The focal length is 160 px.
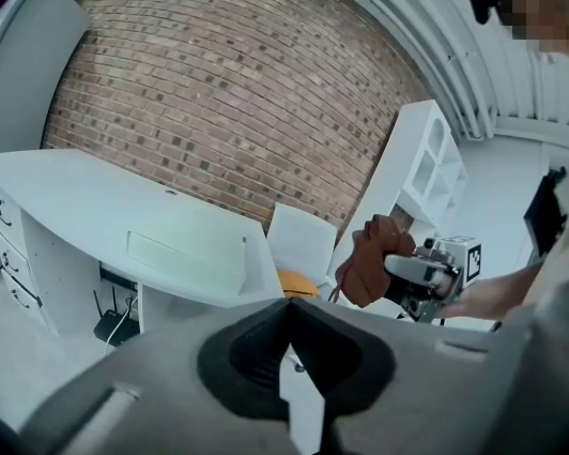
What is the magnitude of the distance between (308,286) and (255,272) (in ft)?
1.768

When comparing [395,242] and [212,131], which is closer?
[395,242]

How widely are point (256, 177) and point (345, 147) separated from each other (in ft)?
1.964

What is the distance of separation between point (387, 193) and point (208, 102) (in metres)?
1.094

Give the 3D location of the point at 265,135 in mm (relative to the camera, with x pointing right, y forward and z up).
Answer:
(-101, 776, 485)

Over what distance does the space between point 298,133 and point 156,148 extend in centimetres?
76.2

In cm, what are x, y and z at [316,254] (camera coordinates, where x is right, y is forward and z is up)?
(19.5, 98.3, -16.7)

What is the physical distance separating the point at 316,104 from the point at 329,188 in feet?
1.705

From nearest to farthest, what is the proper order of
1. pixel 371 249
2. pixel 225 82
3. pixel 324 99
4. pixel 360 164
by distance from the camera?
pixel 371 249, pixel 225 82, pixel 324 99, pixel 360 164

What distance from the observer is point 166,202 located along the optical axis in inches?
21.54

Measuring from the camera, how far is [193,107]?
24.62 inches

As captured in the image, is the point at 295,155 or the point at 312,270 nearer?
the point at 295,155

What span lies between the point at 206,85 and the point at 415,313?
110.9 cm

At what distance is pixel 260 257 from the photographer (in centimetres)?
53.6

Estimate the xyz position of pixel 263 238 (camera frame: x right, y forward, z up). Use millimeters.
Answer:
(-92, 710, -47)

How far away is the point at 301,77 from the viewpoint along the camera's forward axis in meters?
0.692

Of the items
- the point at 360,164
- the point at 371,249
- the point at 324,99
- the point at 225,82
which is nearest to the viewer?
the point at 371,249

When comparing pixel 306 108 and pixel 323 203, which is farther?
pixel 323 203

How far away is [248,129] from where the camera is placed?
0.742m

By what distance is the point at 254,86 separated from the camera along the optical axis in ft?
2.161

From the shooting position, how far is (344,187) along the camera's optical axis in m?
1.022

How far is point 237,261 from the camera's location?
348mm

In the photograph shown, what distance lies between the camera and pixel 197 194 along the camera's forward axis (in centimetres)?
79.2
